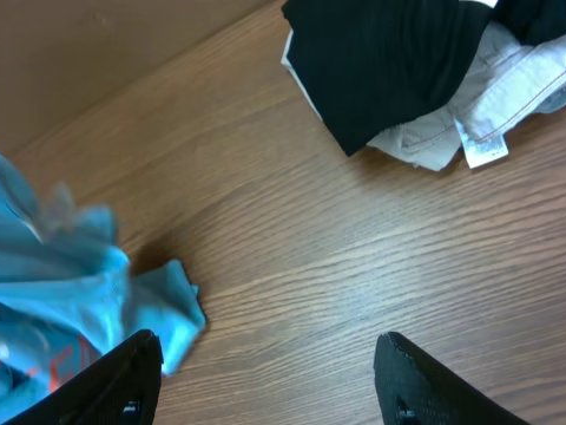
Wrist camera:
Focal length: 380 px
> How far is it from the fingertips to the black garment @ x=381, y=52 in mm? Tell me briefly.
Approximately 292 mm.
